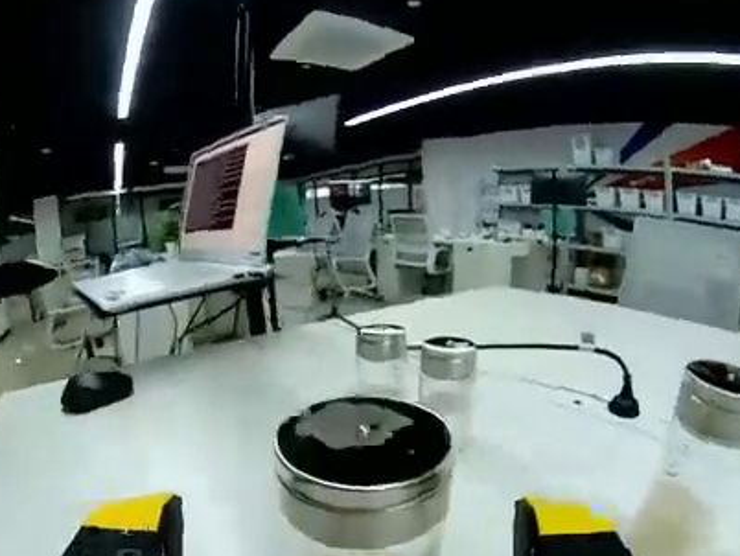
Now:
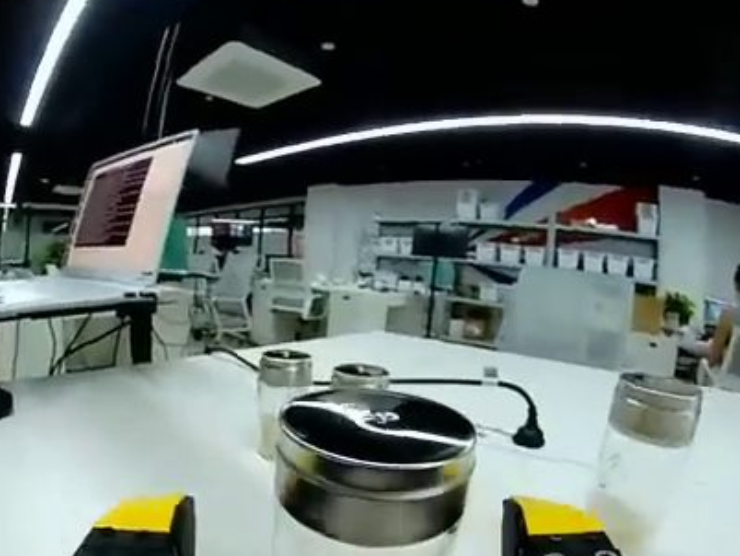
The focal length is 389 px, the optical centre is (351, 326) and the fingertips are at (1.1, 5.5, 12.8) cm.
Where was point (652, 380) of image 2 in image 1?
[728, 370]
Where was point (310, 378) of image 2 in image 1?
[403, 350]
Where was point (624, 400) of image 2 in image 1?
[689, 396]
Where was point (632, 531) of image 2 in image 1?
[695, 520]
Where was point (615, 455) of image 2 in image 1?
[684, 445]
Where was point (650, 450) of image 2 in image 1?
[714, 447]
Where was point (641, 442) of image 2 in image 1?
[704, 440]
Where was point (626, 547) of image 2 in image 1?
[679, 539]
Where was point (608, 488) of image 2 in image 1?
[676, 476]
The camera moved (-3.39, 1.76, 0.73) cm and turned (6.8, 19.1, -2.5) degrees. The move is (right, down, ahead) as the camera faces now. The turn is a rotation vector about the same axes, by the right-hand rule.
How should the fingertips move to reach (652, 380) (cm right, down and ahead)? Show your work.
In image 1: (728, 370)
Lens distortion: too large to triangulate
Estimated depth ≈ 16.5 cm
Right of the camera ≈ 16.6 cm
Down from the camera ≈ 3.0 cm
Offset = (right, down, depth) - fingertips = (16.6, 3.0, 16.5) - (1.1, 5.5, 12.8) = (15.5, -2.5, 3.7) cm
Would closing now pinch that exact spot? no
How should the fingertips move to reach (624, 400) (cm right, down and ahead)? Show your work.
In image 1: (689, 396)
Lens distortion: too large to triangulate
Estimated depth ≈ 16.0 cm
Right of the camera ≈ 14.0 cm
Down from the camera ≈ 3.8 cm
Offset = (right, down, depth) - fingertips = (14.0, 3.8, 16.0) - (1.1, 5.5, 12.8) = (12.9, -1.7, 3.2) cm
Would closing now pinch that exact spot? no
